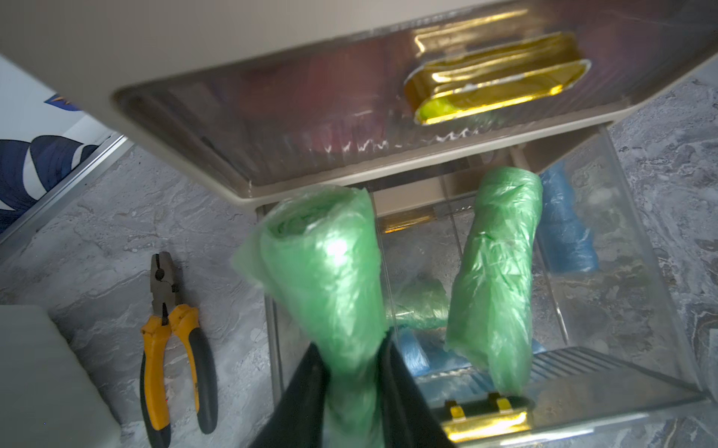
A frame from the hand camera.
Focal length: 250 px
Q1. How far away does the green roll located at (490, 330) sit from the point where this was shot? Report lengths in inches. Reply in plain English.
A1. From the look of it, the green roll located at (490, 330) is 5.1 in from the camera.

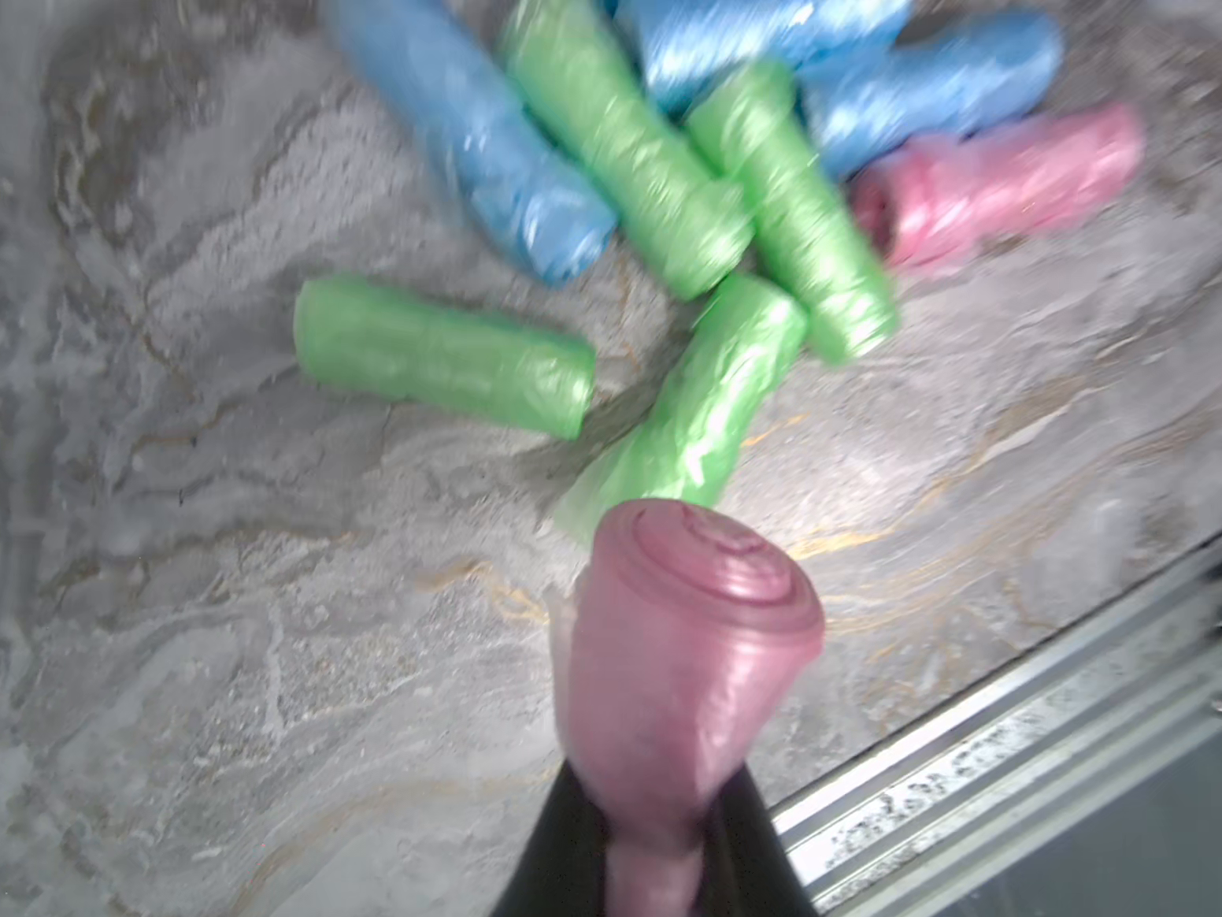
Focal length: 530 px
Q2. How far away does the green roll located at (382, 343) sit from the point where this was shot? Report lengths in inches. Reply in plain English.
A2. From the look of it, the green roll located at (382, 343) is 7.1 in from the camera.

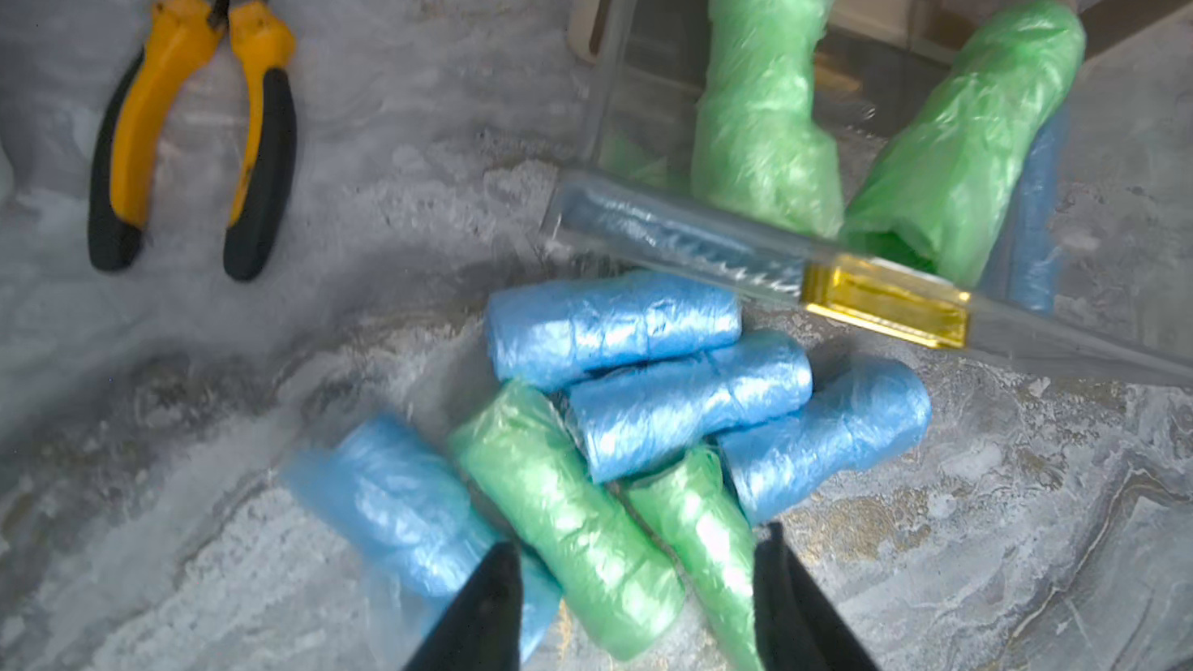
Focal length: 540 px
Q3. How far away does the green roll located at (624, 591) sit from the point where this was shot? Report lengths in inches. Reply in plain English.
A3. From the look of it, the green roll located at (624, 591) is 7.9 in from the camera.

